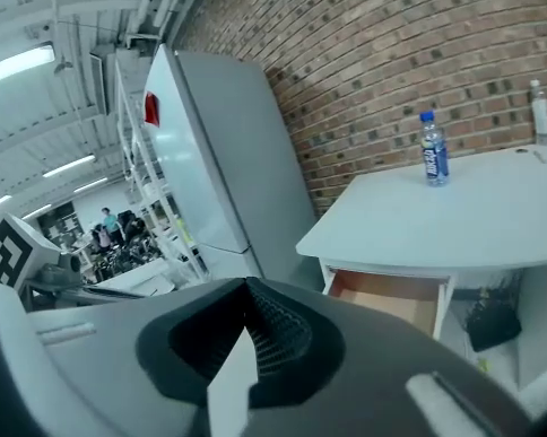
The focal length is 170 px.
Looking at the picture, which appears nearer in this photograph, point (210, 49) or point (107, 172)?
point (210, 49)

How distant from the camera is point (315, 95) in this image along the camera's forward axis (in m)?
0.73

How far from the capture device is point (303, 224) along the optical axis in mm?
928

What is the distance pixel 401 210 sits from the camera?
406 millimetres

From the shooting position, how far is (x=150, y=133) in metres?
0.71

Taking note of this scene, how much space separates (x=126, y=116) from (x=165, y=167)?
107.7 cm

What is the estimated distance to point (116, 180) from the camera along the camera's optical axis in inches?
108.29

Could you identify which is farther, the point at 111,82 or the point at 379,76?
the point at 111,82

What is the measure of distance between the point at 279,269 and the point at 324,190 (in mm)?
517

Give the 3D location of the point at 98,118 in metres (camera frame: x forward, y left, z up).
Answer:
(1.620, 2.796, 1.565)

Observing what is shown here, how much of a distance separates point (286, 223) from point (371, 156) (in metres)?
0.51

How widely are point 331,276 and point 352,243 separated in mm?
159

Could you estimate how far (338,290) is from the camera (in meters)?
0.51

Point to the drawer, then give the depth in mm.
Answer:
(388, 297), 447 mm

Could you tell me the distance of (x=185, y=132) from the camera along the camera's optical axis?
49.2 cm

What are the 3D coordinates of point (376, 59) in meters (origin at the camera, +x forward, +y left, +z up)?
(0.488, -0.461, 0.636)

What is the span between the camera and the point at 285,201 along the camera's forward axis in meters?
0.82

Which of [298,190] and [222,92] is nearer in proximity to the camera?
[222,92]
